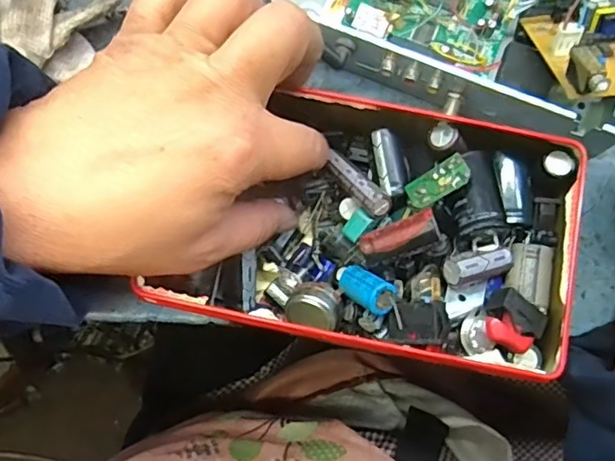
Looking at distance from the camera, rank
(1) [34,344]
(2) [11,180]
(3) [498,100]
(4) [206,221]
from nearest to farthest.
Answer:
(2) [11,180] < (4) [206,221] < (3) [498,100] < (1) [34,344]

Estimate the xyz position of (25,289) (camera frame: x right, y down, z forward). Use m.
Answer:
(-0.097, 0.020, 0.196)

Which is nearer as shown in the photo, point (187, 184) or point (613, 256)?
point (187, 184)

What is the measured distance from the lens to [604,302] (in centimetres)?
32.3

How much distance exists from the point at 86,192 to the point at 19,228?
2.6 cm

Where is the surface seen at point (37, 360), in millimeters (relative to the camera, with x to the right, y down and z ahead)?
(-525, 253, 1110)

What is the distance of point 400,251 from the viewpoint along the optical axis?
0.267 metres

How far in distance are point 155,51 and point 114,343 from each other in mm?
982

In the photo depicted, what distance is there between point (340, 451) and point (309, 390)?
0.354ft

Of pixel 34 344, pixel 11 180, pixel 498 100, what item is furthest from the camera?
pixel 34 344

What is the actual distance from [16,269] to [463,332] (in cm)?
19.7

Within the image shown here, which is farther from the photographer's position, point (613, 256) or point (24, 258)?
point (613, 256)

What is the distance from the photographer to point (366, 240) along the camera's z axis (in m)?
0.274

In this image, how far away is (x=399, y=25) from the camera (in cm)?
33.8

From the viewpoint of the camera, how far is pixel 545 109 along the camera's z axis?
309 mm

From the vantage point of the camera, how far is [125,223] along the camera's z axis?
216 mm

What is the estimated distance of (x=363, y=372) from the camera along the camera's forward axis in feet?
1.538

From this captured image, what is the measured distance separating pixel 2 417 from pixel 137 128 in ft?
3.535

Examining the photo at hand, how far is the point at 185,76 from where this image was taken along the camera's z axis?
0.223 meters

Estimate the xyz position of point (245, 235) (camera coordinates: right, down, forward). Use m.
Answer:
(-0.029, 0.002, 0.264)

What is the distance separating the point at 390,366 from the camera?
486 mm

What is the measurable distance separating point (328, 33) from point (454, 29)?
0.264 feet
